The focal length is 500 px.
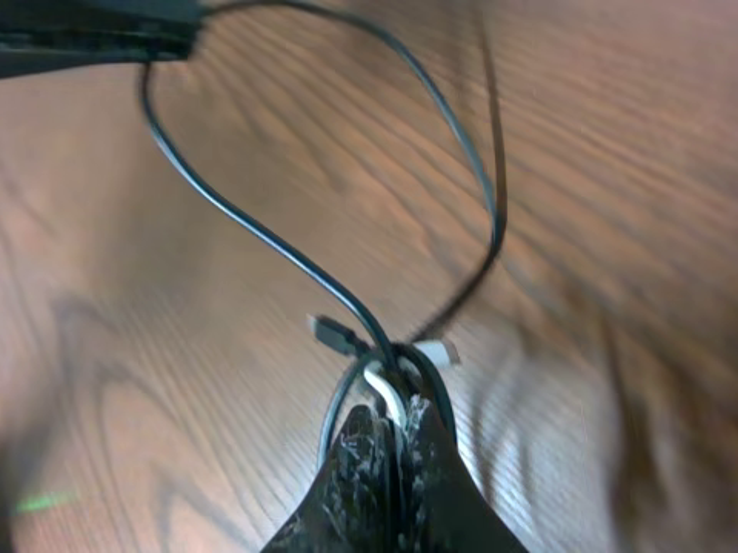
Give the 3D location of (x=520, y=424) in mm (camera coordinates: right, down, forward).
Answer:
(66, 65, 216)

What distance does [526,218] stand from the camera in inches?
9.23

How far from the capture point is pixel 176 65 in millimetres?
420

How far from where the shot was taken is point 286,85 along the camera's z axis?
0.343 m

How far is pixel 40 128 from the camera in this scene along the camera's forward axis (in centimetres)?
52.9

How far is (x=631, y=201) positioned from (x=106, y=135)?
0.437 m

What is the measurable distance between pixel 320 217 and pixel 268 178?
0.057m

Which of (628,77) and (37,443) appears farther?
(37,443)

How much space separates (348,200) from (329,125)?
0.056m

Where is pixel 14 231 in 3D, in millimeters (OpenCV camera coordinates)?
(-359, -46, 509)

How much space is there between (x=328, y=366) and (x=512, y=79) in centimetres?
18.1

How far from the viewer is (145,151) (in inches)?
16.40

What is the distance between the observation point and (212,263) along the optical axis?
0.342 meters

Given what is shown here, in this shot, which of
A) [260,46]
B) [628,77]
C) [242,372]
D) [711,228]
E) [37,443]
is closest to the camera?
[711,228]

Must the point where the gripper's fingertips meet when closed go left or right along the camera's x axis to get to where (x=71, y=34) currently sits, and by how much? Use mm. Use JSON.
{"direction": "left", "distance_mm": 104}

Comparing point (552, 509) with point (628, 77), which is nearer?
point (552, 509)

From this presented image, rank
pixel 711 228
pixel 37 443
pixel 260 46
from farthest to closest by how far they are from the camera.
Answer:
pixel 37 443 > pixel 260 46 > pixel 711 228

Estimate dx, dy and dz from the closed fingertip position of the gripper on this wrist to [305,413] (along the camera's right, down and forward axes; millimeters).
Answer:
(-37, 41, 181)

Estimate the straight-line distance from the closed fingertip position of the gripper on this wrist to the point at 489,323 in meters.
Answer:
0.149

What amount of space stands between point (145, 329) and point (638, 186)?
32.7cm

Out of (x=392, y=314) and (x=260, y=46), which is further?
(x=260, y=46)

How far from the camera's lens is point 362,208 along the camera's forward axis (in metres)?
0.286

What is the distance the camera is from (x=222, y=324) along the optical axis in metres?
0.325

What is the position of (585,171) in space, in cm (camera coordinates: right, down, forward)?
(9.9, -4.8, 22.5)

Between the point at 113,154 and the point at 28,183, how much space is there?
14.5cm

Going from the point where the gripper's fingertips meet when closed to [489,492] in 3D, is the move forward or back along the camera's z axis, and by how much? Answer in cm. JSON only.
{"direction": "forward", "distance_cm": 12.2}

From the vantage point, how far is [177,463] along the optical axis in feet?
1.046
